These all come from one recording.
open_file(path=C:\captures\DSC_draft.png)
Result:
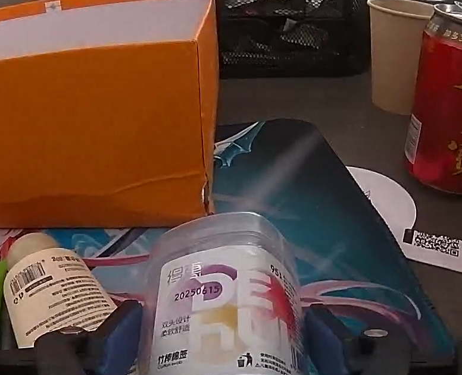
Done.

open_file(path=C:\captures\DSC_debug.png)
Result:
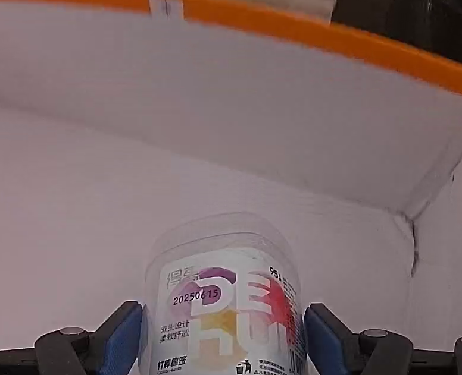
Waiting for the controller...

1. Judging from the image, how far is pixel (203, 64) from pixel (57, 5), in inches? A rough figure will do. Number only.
3
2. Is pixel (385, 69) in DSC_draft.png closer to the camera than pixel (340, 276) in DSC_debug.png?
no
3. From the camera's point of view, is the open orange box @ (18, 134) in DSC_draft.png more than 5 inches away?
yes
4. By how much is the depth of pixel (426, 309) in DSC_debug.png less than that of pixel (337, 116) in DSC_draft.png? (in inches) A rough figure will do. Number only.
7
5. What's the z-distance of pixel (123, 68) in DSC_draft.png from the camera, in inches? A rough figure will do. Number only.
7
